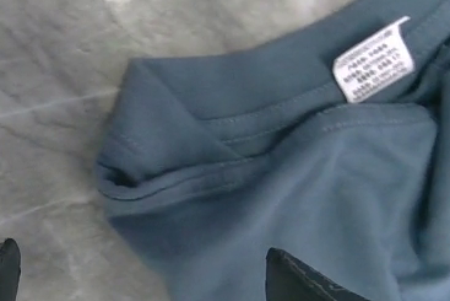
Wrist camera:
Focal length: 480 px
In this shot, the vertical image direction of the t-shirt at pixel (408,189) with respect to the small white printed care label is down.
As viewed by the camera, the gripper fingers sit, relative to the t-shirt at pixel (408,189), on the left.
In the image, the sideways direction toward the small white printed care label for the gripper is right.
